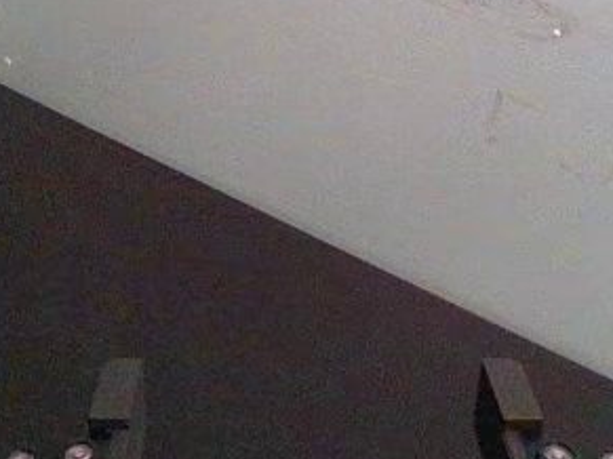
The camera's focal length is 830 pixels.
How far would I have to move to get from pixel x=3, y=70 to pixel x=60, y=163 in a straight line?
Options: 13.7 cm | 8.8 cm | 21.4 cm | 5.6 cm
8.8 cm
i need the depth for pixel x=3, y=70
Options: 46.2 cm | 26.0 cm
46.2 cm
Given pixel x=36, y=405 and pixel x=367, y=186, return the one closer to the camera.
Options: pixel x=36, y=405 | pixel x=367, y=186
pixel x=36, y=405
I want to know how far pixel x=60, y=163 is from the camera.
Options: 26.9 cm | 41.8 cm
41.8 cm
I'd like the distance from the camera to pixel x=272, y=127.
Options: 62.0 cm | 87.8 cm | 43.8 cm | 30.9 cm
43.8 cm
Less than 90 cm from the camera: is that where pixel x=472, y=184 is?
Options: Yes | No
Yes
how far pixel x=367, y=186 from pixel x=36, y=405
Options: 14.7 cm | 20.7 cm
20.7 cm
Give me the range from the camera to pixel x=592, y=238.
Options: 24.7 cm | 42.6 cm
42.6 cm
